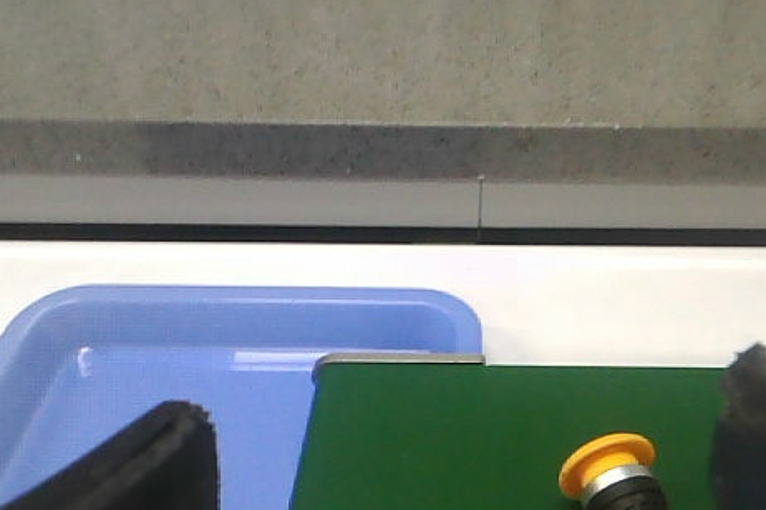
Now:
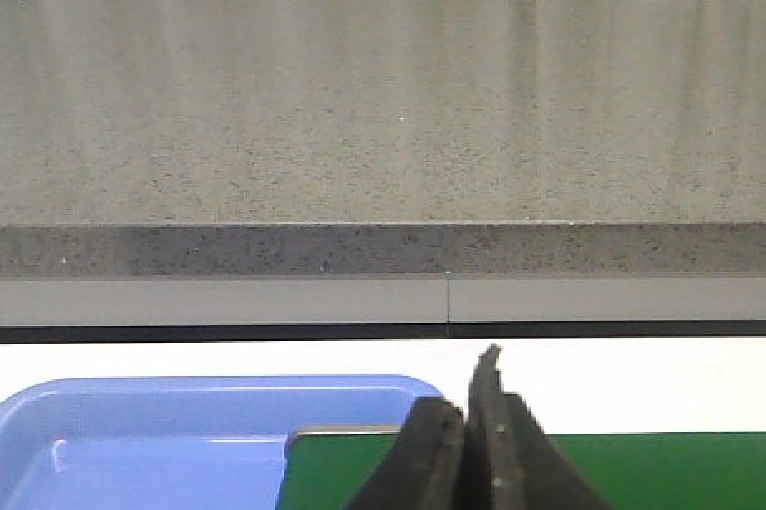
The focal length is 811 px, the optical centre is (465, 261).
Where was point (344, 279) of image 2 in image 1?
[371, 180]
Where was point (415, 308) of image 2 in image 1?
[445, 211]
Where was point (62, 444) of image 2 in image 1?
[87, 352]
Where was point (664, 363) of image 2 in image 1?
[705, 274]
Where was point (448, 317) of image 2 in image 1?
[480, 221]
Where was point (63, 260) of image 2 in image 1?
[77, 156]
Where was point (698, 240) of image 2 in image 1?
[753, 147]
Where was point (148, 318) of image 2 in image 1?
[169, 215]
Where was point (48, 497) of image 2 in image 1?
[78, 405]
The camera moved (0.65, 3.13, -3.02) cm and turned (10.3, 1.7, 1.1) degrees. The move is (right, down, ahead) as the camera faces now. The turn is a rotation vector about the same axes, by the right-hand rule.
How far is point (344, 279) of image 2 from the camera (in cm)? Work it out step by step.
Match in image 1: (371, 180)
Lens distortion: small
With the camera's turn undone = (371, 180) rotated by (-10.3, -1.7, -1.1) degrees = (346, 328)
Disparity in y = 328 − 279 = 49 px
Pixels from centre = 328 − 261 = 67 px
Depth = (focal length × move down − pixels from centre × move ahead) / disparity = (811 × 3.13 − 67 × (-3.02)) / 49 = (2538.43 − (-202.34)) / 49 = 2740.77 / 49 = 55.9 cm
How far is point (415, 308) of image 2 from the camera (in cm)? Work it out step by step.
Match in image 1: (445, 211)
Lens distortion: small
With the camera's turn undone = (445, 211) rotated by (-10.3, -1.7, -1.1) degrees = (421, 358)
Disparity in y = 358 − 308 = 50 px
Pixels from centre = 358 − 261 = 97 px
Depth = (focal length × move down − pixels from centre × move ahead) / disparity = (811 × 3.13 − 97 × (-3.02)) / 50 = (2538.43 − (-292.94)) / 50 = 2831.37 / 50 = 56.6 cm
